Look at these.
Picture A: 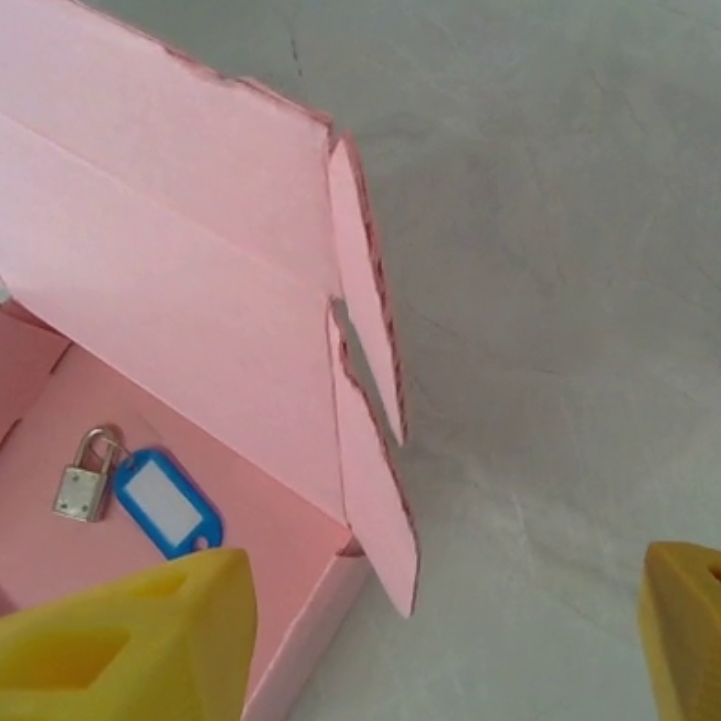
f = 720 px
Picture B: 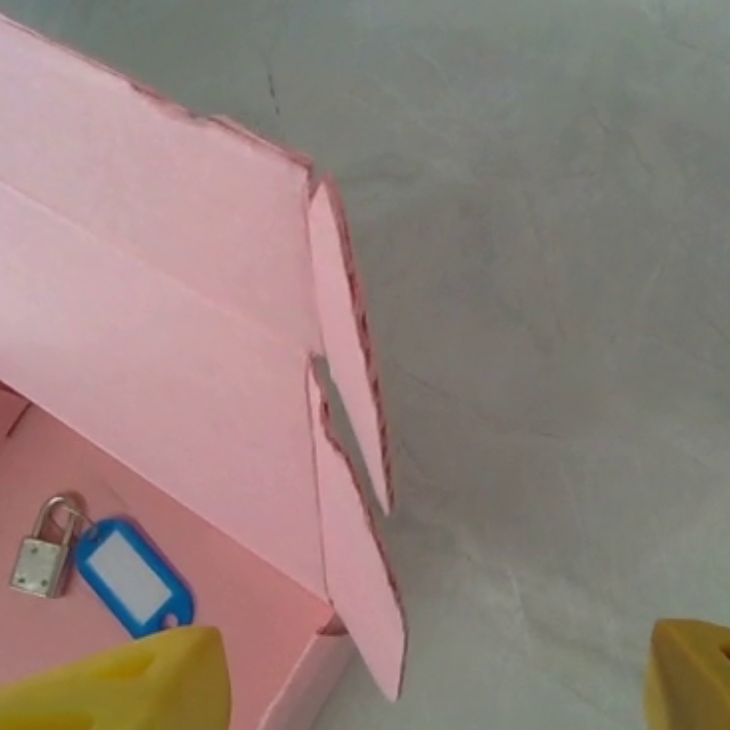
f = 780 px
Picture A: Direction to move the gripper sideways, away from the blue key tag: right.
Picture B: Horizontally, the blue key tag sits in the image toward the left.
